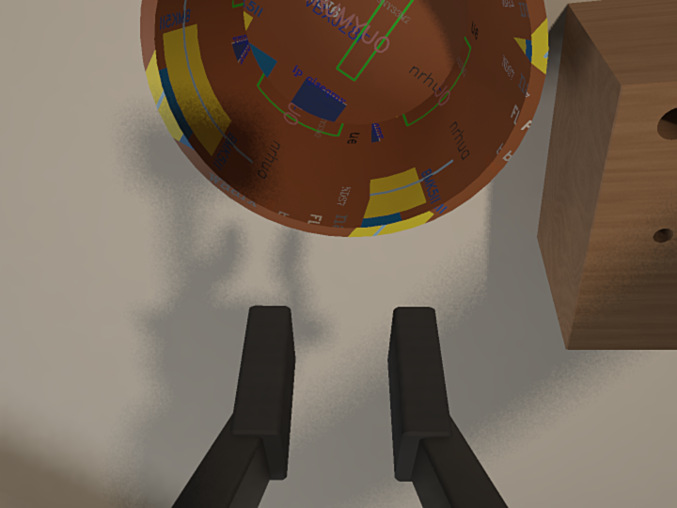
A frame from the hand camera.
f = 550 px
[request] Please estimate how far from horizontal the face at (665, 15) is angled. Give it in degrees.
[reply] 90°
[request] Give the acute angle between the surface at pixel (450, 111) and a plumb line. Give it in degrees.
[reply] 15°
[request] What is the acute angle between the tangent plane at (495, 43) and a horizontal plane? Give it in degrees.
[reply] 75°
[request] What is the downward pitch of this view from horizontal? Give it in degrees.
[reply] 49°
